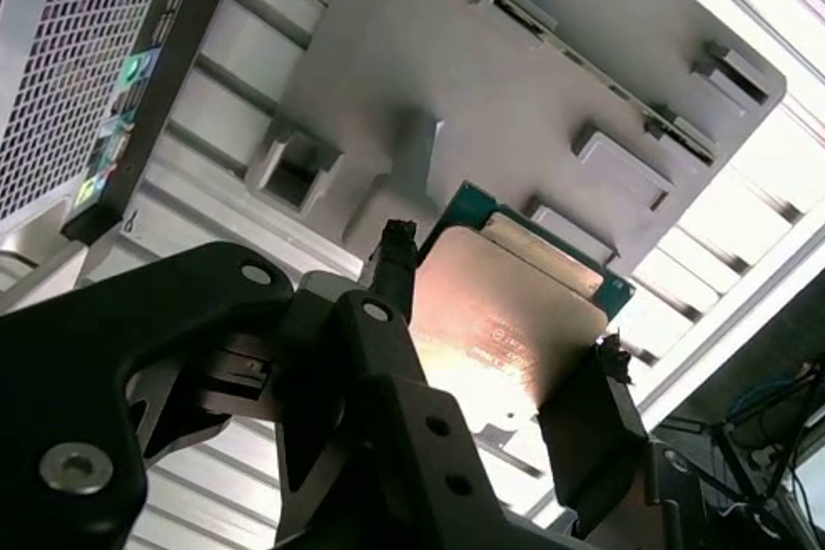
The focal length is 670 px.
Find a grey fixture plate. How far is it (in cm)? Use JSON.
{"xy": [406, 42], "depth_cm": 33.1}
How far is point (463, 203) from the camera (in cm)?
14.0
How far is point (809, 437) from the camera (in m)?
1.341
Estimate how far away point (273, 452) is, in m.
0.484
